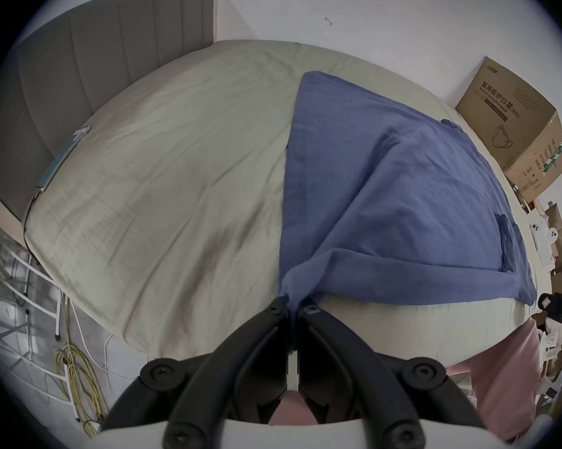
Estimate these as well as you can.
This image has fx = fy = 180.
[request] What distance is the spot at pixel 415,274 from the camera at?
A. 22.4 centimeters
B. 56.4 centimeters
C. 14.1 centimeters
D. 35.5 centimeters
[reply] C.
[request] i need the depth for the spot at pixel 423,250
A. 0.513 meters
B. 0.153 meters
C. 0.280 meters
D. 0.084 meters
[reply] B.
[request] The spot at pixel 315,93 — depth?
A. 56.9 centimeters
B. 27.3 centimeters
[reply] B.
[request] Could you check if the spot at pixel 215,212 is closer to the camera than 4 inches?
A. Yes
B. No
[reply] B.
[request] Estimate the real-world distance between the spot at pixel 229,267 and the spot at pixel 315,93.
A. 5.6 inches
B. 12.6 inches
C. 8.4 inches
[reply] B.
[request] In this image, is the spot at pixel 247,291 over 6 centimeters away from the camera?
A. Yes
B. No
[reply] A.
